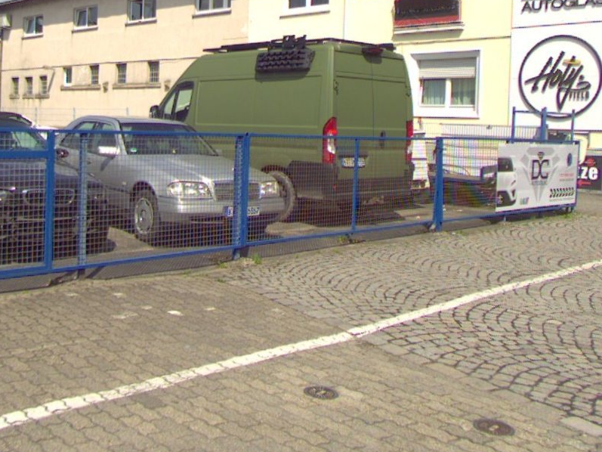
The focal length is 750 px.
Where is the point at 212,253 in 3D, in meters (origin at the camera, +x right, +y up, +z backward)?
(-0.94, -0.28, -7.99)

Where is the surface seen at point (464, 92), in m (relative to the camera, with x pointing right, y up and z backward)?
(4.52, 3.66, -22.04)

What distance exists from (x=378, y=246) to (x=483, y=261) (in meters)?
1.20

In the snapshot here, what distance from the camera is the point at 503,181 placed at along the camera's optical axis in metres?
12.1

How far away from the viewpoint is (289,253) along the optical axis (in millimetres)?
8322

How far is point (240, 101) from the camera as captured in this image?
1135 cm

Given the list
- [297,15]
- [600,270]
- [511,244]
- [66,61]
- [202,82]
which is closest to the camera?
[600,270]

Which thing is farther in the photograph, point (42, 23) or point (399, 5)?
point (42, 23)

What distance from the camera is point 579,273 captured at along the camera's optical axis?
834cm

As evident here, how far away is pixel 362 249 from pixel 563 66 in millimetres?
12906

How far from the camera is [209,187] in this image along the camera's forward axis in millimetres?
8278

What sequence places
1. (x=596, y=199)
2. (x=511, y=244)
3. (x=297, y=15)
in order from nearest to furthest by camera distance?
(x=511, y=244)
(x=596, y=199)
(x=297, y=15)

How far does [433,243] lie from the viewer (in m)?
9.60

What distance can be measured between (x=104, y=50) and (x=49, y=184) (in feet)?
90.4

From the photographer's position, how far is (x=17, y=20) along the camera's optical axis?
119 ft

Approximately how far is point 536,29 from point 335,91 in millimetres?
11606

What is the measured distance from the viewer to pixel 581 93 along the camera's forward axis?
19.5m

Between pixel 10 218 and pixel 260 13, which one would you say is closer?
pixel 10 218

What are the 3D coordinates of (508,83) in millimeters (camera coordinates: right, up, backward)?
(5338, 3630, -20706)

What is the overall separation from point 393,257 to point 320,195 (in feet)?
7.78

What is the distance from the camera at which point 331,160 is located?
10.3m

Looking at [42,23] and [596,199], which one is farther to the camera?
[42,23]

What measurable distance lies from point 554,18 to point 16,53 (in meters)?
26.9
